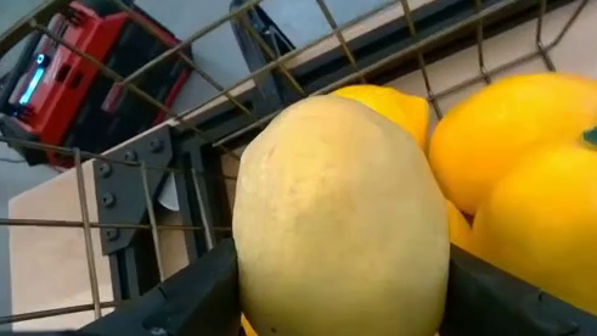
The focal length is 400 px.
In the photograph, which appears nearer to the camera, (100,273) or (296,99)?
(296,99)

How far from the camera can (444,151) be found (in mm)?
143

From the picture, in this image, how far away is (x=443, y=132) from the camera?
14.7 cm

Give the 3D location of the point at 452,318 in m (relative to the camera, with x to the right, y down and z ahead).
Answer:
(0.035, 0.034, 0.086)

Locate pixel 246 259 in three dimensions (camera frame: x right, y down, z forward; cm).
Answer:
(-1.1, 2.0, 8.6)

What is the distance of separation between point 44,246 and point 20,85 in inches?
42.87

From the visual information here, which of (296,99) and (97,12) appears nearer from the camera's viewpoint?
(296,99)

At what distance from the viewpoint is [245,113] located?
0.21 meters

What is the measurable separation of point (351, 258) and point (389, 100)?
3.97 inches

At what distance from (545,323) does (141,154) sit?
217 millimetres

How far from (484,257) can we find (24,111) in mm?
1305

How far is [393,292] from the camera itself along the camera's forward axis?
0.08 metres

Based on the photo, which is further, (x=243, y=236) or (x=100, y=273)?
(x=100, y=273)

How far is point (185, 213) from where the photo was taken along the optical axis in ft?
0.70

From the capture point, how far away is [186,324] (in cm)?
6.1

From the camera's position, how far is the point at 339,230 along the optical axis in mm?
78

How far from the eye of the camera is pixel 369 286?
7.7 centimetres

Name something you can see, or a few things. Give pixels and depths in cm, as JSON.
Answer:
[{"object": "pale yellow lemon", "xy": [342, 240], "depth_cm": 7.8}]
